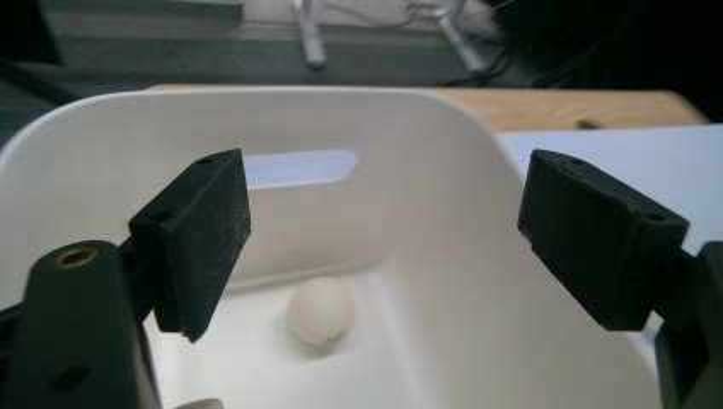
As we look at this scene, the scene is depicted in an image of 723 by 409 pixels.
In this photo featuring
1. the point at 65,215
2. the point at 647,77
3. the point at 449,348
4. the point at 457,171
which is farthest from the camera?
the point at 647,77

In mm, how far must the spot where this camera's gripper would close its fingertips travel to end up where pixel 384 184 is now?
111

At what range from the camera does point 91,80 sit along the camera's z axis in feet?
4.030

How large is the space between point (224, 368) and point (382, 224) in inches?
5.12

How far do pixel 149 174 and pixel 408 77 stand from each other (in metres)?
1.622

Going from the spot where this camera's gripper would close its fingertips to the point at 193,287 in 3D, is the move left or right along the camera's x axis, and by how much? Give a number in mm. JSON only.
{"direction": "left", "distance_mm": 39}

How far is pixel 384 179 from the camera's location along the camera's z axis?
216 millimetres

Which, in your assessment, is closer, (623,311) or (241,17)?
(623,311)

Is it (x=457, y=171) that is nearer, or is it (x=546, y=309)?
(x=546, y=309)

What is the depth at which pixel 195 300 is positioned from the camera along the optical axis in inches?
3.02

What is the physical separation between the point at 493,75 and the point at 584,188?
1.918 m

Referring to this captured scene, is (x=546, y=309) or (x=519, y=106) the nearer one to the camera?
(x=546, y=309)

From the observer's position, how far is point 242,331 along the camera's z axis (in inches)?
9.11

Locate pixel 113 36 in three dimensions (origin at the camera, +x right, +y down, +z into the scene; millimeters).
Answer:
(-924, -627, 1368)

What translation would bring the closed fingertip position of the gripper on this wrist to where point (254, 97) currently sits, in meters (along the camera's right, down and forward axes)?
(-0.049, -0.039, 0.045)

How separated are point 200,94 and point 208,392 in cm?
16.5

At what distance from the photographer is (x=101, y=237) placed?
0.168 metres

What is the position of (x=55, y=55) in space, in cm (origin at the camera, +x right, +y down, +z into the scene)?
(-81.8, -39.9, 98.2)

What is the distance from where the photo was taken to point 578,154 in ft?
1.408

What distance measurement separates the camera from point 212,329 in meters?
0.227

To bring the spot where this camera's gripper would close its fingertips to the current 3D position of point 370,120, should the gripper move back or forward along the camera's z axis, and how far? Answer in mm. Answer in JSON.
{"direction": "forward", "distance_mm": 73}

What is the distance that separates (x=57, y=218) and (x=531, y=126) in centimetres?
49.1

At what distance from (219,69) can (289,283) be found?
1.364 m

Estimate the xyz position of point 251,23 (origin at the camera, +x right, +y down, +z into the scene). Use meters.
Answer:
(-0.480, -0.794, 1.610)

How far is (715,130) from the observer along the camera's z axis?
536mm

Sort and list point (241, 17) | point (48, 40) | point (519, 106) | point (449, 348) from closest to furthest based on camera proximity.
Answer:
point (449, 348)
point (519, 106)
point (48, 40)
point (241, 17)

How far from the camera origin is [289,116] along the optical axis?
0.540 ft
